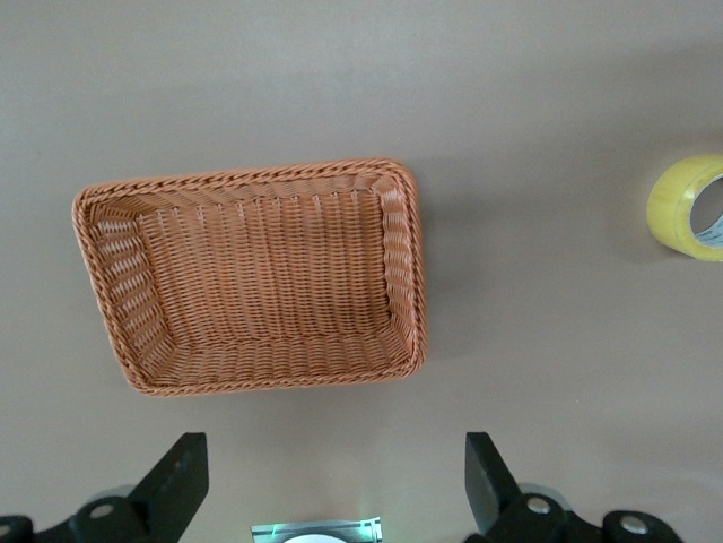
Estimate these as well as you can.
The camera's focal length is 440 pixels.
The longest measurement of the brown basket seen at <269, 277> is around 342 mm.
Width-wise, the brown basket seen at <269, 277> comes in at 239 mm.
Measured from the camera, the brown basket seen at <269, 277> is 511 mm away.
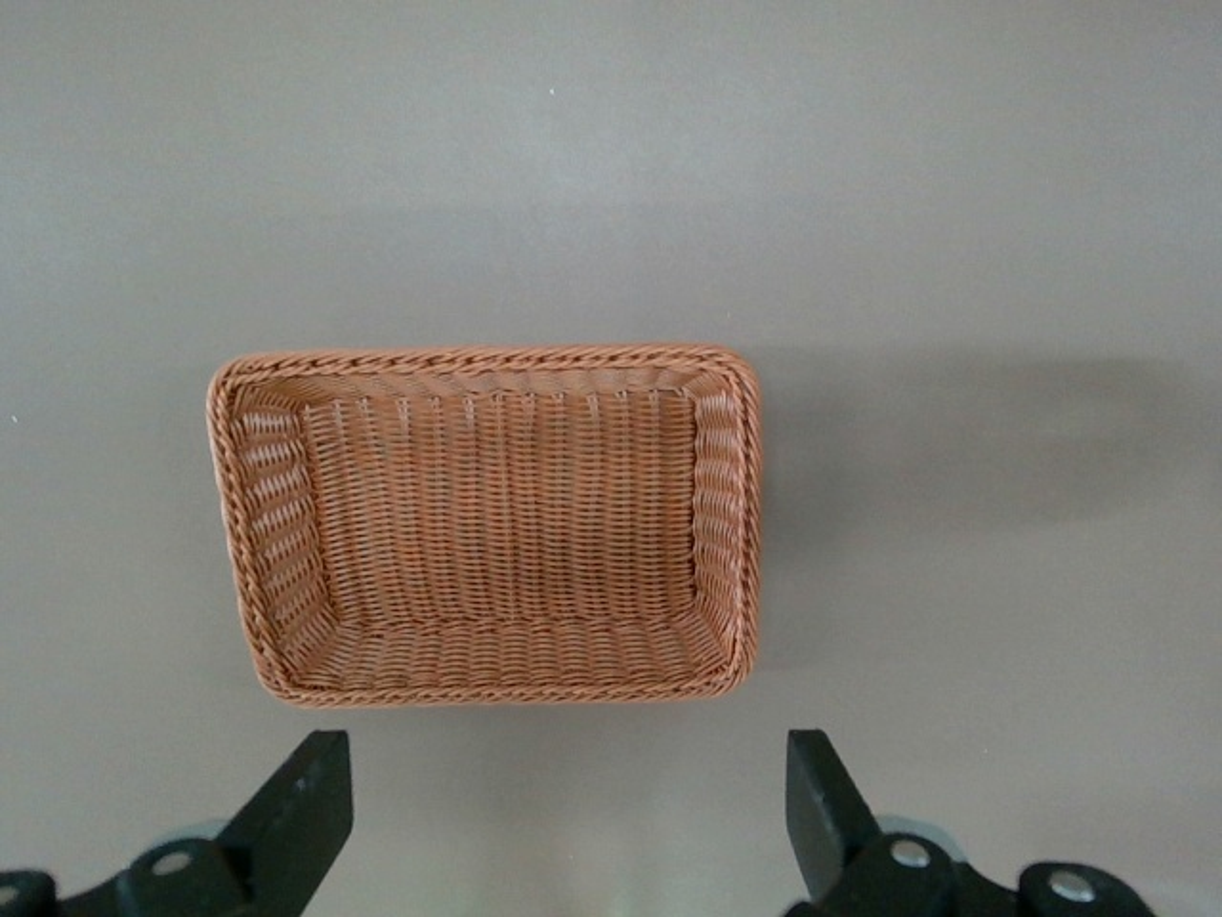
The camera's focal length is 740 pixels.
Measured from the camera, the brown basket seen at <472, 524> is 533 mm away.
